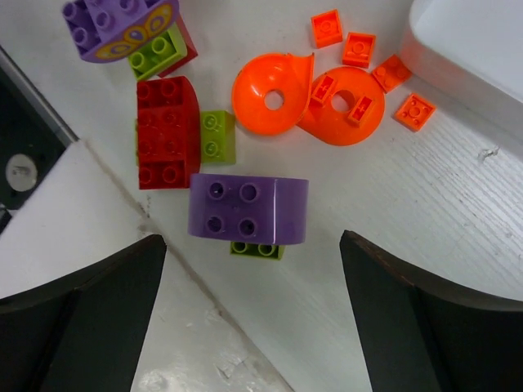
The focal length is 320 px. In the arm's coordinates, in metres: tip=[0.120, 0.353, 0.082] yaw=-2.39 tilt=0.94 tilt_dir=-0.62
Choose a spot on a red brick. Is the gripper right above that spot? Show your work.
Red brick: at (167, 131)
Where the gripper would land: (252, 239)
Gap right in the image ~ -0.055 m
Gap up in the image ~ 0.060 m
Image right, in the arm's axes = (cos(yaw), sin(yaw)) = (cos(-2.39), sin(-2.39)) = (-0.731, -0.683)
Image up, in the arm's axes = (-sin(yaw), cos(yaw)) = (0.683, -0.731)
Move = gap right * image right + gap up * image up = -0.055 * (-0.731, -0.683) + 0.060 * (0.683, -0.731) = (0.081, -0.006) m
New position = tip + move = (0.120, 0.353) + (0.081, -0.006) = (0.201, 0.347) m
Length of the move = sqrt(0.081**2 + (-0.006)**2) = 0.081 m
Lined up (within 0.02 m)? 0.081 >= 0.02, so no
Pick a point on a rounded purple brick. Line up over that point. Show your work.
Rounded purple brick: at (247, 208)
Where the gripper would land: (252, 239)
Gap right in the image ~ -0.003 m
Gap up in the image ~ 0.015 m
Image right, in the arm's axes = (cos(yaw), sin(yaw)) = (cos(-2.39), sin(-2.39)) = (-0.731, -0.683)
Image up, in the arm's axes = (-sin(yaw), cos(yaw)) = (0.683, -0.731)
Move = gap right * image right + gap up * image up = -0.003 * (-0.731, -0.683) + 0.015 * (0.683, -0.731) = (0.012, -0.009) m
New position = tip + move = (0.120, 0.353) + (0.012, -0.009) = (0.132, 0.344) m
Length of the move = sqrt(0.012**2 + (-0.009)**2) = 0.015 m
Lined up already (within 0.02 m)? 0.015 < 0.02, so yes
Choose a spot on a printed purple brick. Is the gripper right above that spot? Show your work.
Printed purple brick: at (118, 24)
Where the gripper would land: (252, 239)
Gap right in the image ~ -0.071 m
Gap up in the image ~ 0.112 m
Image right, in the arm's axes = (cos(yaw), sin(yaw)) = (cos(-2.39), sin(-2.39)) = (-0.731, -0.683)
Image up, in the arm's axes = (-sin(yaw), cos(yaw)) = (0.683, -0.731)
Move = gap right * image right + gap up * image up = -0.071 * (-0.731, -0.683) + 0.112 * (0.683, -0.731) = (0.128, -0.033) m
New position = tip + move = (0.120, 0.353) + (0.128, -0.033) = (0.248, 0.320) m
Length of the move = sqrt(0.128**2 + (-0.033)**2) = 0.132 m
Lined up (within 0.02 m)? 0.132 >= 0.02, so no
